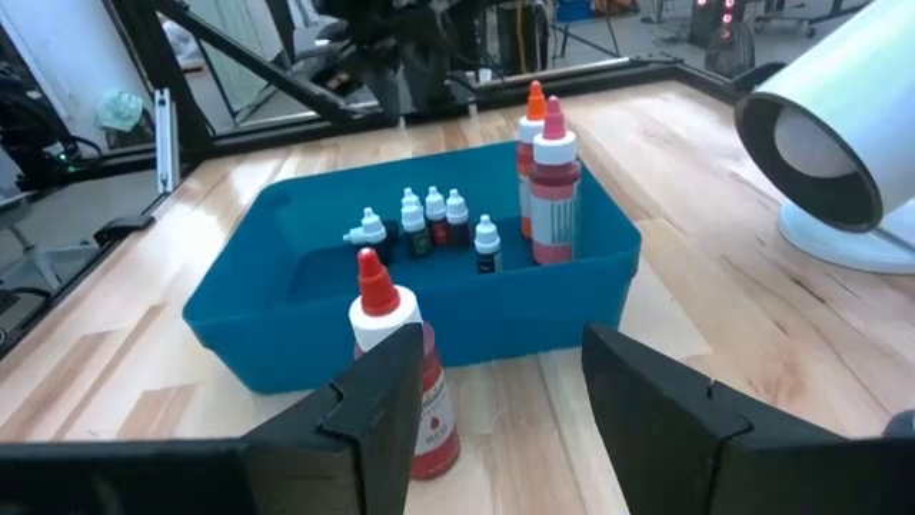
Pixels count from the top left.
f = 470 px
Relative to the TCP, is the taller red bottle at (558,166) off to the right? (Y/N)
Y

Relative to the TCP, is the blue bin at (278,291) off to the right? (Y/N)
N

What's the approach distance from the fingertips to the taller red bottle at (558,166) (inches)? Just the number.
8

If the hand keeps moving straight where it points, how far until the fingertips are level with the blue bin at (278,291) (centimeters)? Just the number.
24

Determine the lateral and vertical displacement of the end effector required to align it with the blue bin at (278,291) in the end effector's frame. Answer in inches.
6 to the left and 4 down

